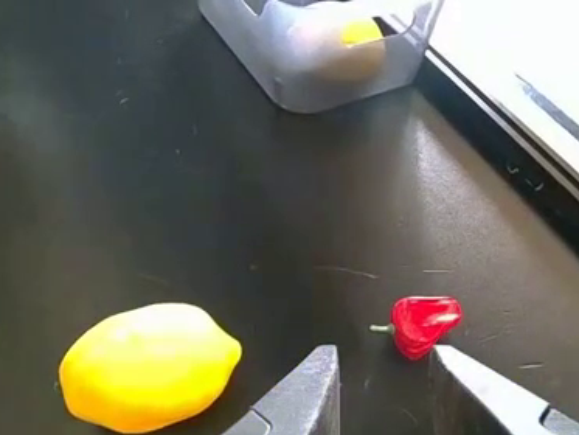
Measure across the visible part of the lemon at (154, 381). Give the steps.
Physical size ≈ 4.8 cm
Opposite edges: (131, 310), (169, 424)
Size in the image = √((169 - 131)² + (424 - 310)²) = 120 px
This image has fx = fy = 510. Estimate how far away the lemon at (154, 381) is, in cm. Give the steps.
Distance from the camera = focal length · physical size / size in the image = 510 · 4.8 / 120 = 20.4 cm
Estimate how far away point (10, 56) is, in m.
0.360
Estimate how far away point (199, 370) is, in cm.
20.2
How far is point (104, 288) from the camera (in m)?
0.259
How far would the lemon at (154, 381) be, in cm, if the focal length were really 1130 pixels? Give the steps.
Distance from the camera = focal length · physical size / size in the image = 1130 · 4.8 / 120 = 45.2 cm
